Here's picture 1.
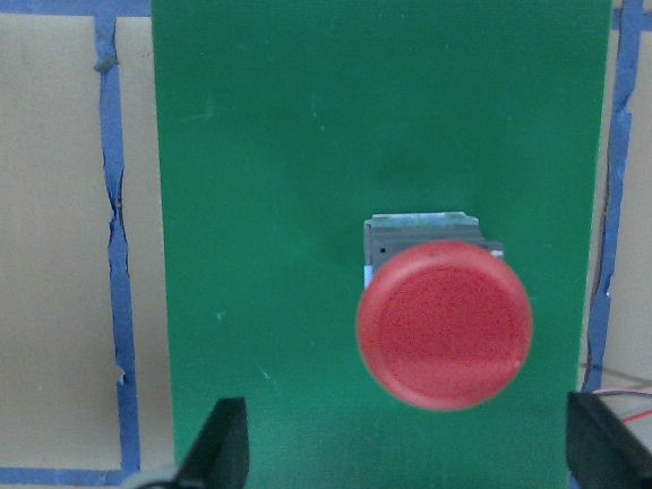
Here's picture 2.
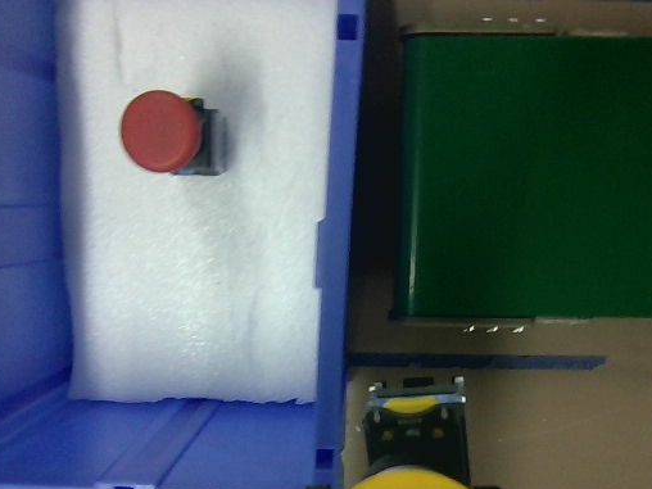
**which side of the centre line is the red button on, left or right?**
Left.

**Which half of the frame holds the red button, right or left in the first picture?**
Right.

